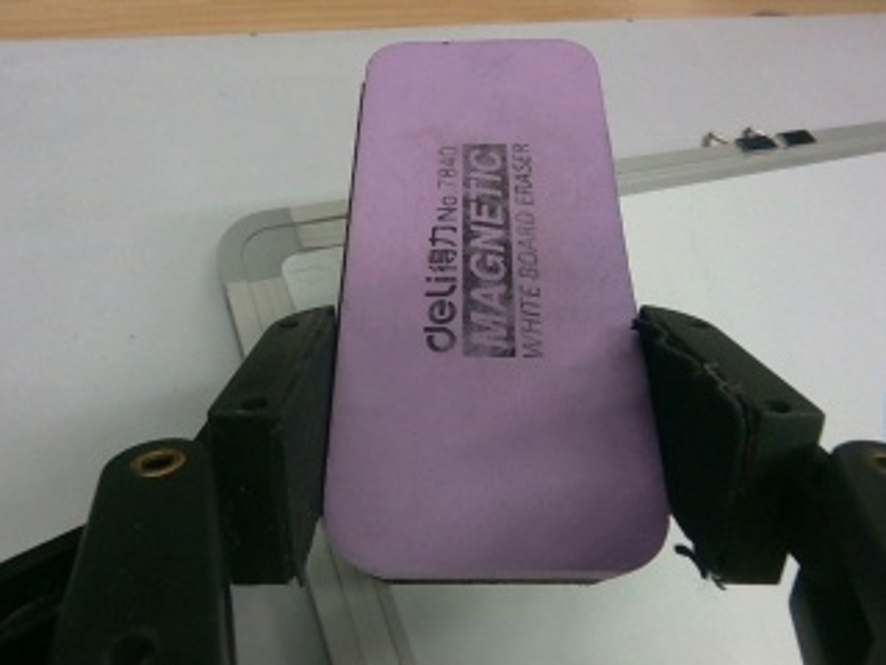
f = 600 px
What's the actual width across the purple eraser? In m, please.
~0.045 metres
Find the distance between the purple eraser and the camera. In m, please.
~0.083 metres
